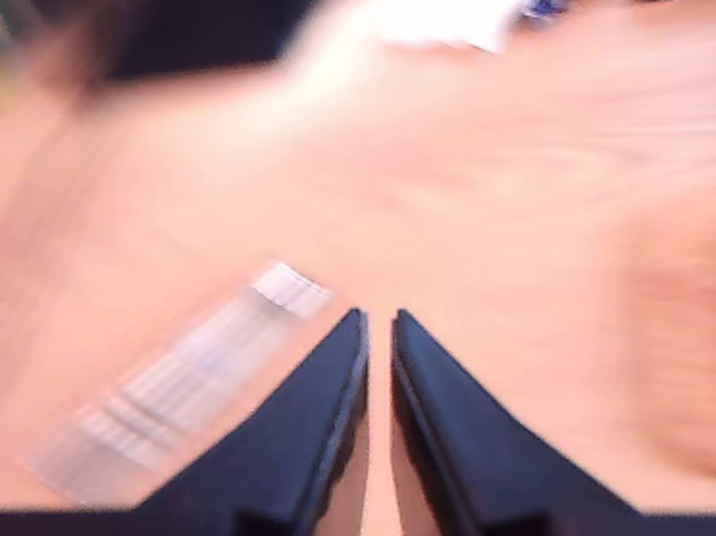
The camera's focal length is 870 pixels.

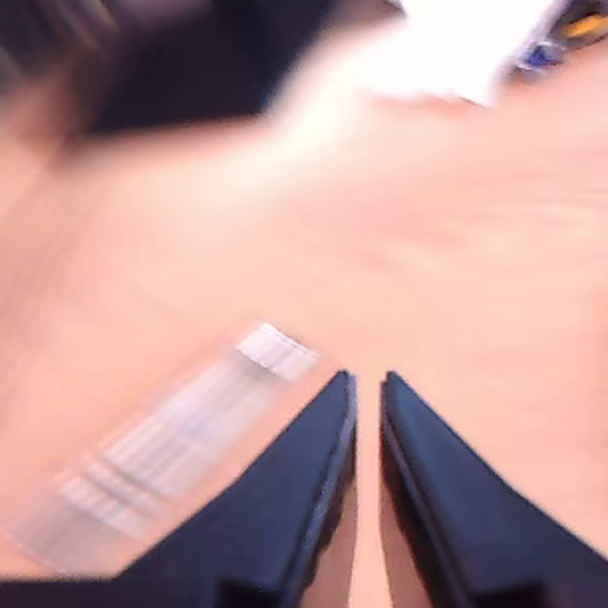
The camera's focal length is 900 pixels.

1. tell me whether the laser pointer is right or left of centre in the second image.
left
